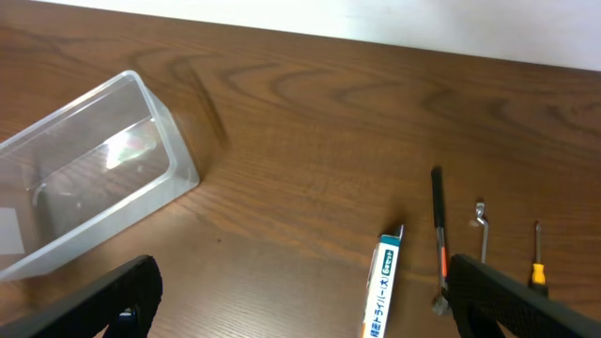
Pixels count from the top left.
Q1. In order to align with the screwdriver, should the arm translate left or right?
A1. Right.

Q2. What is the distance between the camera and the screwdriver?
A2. ~361 millimetres.

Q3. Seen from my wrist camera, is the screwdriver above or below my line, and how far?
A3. 204 millimetres down.

